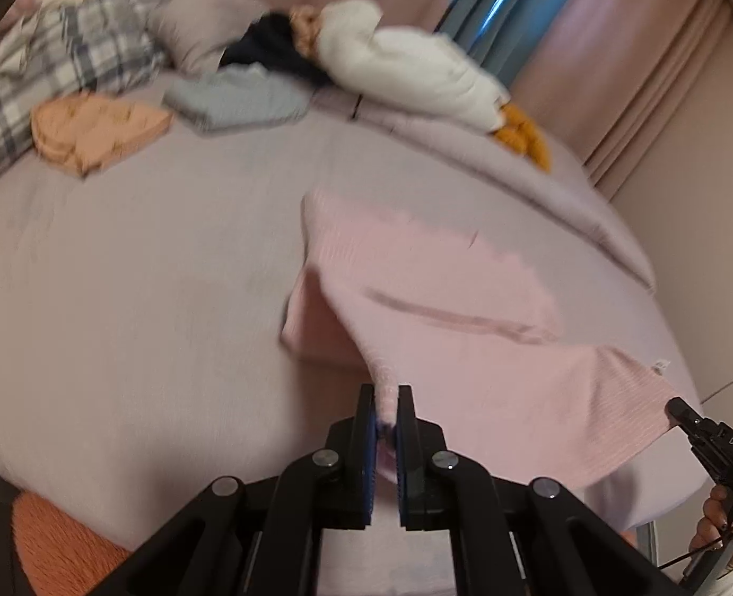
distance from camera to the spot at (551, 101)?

112.8 cm

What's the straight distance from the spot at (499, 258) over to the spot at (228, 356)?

38.5 cm

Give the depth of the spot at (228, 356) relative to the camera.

22.7 cm

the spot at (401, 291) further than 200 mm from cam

yep

